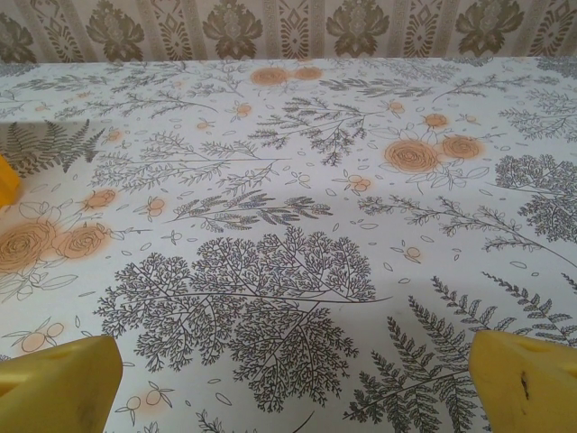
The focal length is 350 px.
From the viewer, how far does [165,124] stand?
1.044ft

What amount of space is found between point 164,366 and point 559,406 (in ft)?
0.528

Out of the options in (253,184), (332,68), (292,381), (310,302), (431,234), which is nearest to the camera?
(292,381)

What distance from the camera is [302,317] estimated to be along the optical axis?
0.616ft

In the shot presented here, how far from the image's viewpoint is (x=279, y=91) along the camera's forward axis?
347 millimetres

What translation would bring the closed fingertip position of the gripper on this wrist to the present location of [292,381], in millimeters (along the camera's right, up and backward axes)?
(-1, -42, -73)

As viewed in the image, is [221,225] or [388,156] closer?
[221,225]

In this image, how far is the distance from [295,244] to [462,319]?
0.101 metres

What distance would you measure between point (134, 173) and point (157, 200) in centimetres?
4.0

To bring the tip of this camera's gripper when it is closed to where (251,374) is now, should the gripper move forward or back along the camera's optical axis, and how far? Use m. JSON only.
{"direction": "forward", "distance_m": 0.075}

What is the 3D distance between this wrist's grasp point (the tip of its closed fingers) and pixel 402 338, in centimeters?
10.4

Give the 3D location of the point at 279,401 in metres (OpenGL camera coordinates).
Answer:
(-0.005, -0.085, -0.160)

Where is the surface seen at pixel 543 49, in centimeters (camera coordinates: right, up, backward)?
(28.6, 18.9, -39.5)

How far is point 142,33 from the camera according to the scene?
0.411 m

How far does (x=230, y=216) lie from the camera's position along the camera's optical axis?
0.239 m

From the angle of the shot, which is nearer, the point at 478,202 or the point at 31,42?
the point at 478,202

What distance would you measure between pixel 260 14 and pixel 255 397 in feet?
1.255

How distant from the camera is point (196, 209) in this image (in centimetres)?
24.5

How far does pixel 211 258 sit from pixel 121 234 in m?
0.067

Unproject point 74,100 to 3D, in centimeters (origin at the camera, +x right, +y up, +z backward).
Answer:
(-22.2, 11.8, -35.7)

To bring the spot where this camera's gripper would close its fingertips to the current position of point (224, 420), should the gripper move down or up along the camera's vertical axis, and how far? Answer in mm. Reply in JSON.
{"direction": "down", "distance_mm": 56}

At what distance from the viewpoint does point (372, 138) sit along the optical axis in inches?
11.37

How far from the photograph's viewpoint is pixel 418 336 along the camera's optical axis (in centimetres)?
17.7

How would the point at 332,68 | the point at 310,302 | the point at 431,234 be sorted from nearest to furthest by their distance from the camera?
the point at 310,302, the point at 431,234, the point at 332,68

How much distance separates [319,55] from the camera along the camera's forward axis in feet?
1.370

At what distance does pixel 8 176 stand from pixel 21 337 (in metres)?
0.134
